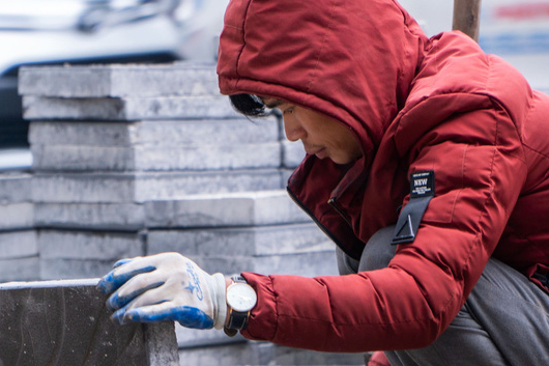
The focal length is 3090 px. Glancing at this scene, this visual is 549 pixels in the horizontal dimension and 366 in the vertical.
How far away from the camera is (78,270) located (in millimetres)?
9223

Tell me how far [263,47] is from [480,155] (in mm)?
434

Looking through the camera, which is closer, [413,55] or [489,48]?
[413,55]

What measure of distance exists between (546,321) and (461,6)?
6.99ft

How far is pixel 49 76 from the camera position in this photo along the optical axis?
9469mm

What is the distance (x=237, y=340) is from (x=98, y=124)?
1171 mm

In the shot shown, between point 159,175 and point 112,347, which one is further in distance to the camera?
point 159,175

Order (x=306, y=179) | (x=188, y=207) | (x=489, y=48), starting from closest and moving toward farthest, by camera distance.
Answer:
(x=306, y=179) → (x=188, y=207) → (x=489, y=48)

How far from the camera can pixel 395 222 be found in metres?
5.69

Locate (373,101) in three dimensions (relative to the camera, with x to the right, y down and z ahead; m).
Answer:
(0.17, -0.14, 5.45)

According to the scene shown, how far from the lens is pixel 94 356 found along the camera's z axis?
5.58 meters

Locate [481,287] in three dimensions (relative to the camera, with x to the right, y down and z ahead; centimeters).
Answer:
(38, 19, 563)

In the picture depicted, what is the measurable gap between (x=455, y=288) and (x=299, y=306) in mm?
287

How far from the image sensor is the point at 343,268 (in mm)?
6255

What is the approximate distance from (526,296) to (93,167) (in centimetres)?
366

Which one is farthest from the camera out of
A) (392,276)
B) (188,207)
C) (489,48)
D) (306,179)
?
(489,48)

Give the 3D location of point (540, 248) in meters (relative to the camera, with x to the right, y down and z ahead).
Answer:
(0.50, 0.12, 5.76)

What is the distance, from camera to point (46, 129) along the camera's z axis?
9.54 meters

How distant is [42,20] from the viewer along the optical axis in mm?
16174

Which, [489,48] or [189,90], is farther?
[489,48]

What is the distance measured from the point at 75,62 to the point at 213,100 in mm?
6934

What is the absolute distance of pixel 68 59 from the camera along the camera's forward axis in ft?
53.1

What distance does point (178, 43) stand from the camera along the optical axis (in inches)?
671
